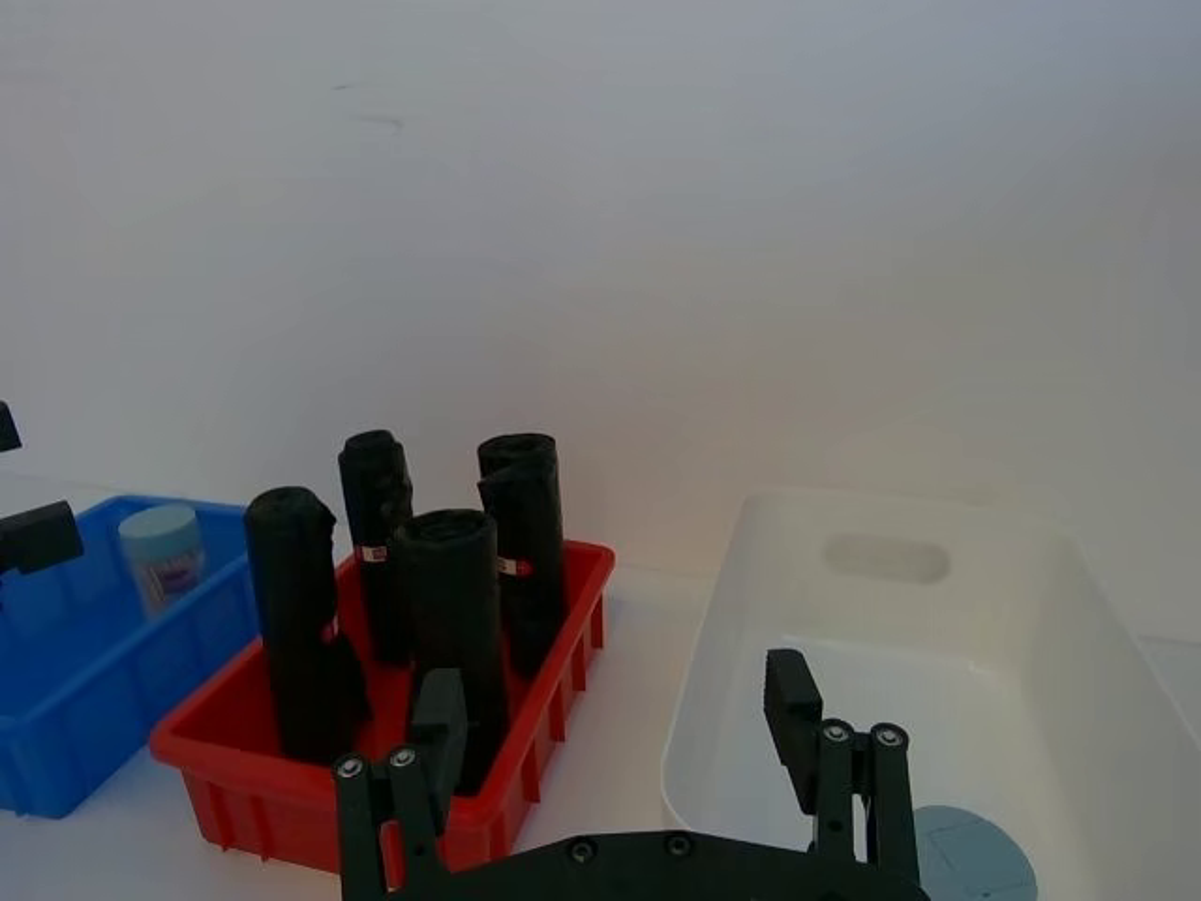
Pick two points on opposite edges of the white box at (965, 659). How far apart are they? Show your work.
True size ≈ 17.9 cm
Edges: (936, 803), (995, 513)
Size in pixels = √((995 - 936)² + (803 - 513)²) = 296 px
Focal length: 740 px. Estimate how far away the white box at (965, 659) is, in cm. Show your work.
Distance = focal length × true size / size in pixels = 740 × 17.9 / 296 = 44.7 cm
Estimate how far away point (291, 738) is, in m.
0.40
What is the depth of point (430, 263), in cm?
57.3
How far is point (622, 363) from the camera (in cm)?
56.2
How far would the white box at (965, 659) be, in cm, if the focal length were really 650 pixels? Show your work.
Distance = focal length × true size / size in pixels = 650 × 17.9 / 296 = 39.3 cm
